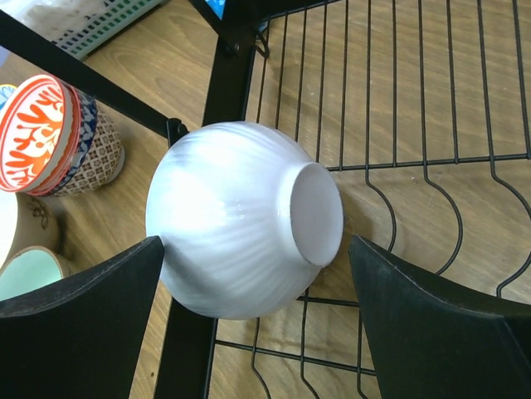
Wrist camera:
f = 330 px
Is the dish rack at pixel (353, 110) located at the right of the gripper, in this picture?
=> yes
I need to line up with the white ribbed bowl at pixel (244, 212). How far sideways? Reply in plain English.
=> It comes to 0.003 m to the left.
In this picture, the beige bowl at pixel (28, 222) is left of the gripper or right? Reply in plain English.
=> Easy: left.
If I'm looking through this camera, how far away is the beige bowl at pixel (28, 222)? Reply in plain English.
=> The beige bowl at pixel (28, 222) sits about 0.328 m away.
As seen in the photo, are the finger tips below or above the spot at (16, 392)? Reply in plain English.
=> The finger tips appear above the spot at (16, 392) in the photo.
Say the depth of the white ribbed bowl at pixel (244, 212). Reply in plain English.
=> 0.131 m from the camera.
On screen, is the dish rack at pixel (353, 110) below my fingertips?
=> No.
